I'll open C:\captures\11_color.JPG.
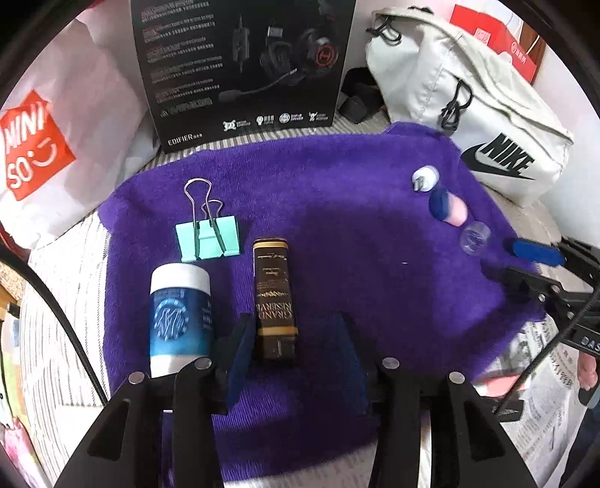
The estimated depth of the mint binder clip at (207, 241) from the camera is 144 millimeters.
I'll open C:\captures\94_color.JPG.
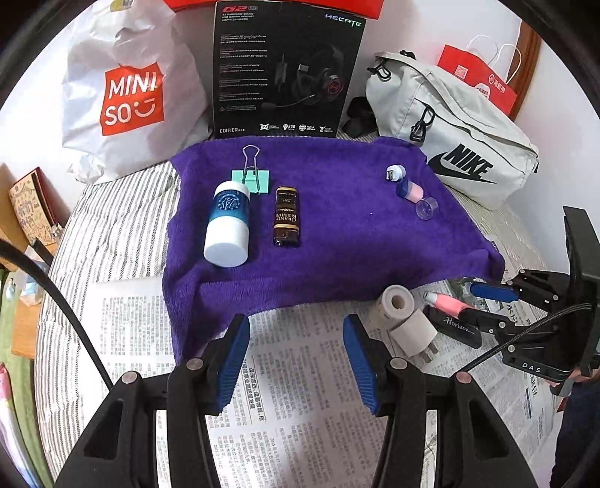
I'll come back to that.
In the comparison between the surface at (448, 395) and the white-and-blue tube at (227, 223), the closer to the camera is the surface at (448, 395).
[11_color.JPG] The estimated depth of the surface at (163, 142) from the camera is 199 millimeters.
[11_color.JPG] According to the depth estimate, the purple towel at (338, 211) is 178 millimeters from the camera.
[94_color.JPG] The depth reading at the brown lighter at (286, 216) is 217 millimeters.
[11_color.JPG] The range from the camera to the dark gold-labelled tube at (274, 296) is 131 millimeters.
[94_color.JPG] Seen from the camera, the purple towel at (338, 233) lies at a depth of 229 millimeters.
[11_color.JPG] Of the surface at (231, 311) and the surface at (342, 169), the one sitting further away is the surface at (342, 169).
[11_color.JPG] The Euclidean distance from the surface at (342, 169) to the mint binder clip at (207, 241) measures 132 millimeters.
